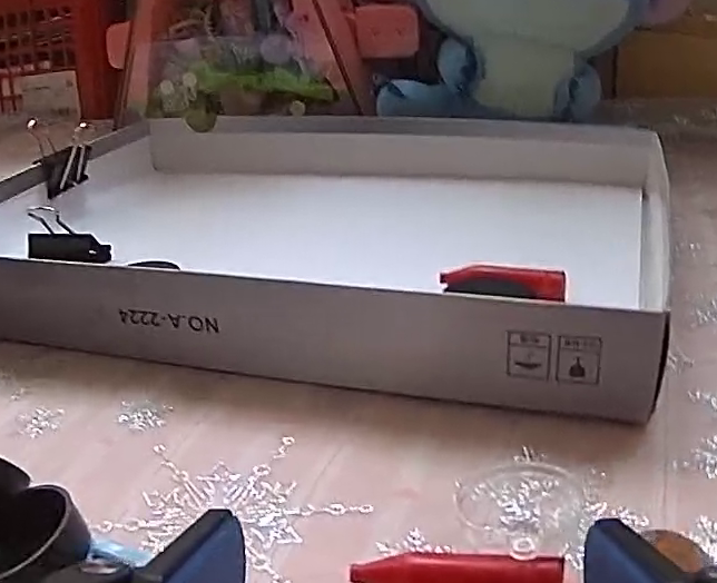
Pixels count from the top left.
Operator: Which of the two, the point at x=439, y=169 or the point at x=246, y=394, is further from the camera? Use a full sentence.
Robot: When the point at x=439, y=169 and the point at x=246, y=394 are compared by camera distance, the farther is the point at x=439, y=169.
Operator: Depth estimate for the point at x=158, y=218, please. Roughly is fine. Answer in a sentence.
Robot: The distance between the camera and the point at x=158, y=218 comes out to 42 centimetres.
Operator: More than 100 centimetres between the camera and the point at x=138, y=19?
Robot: nope
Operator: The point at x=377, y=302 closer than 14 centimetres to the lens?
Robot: nope
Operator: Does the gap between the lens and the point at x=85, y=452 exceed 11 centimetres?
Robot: yep
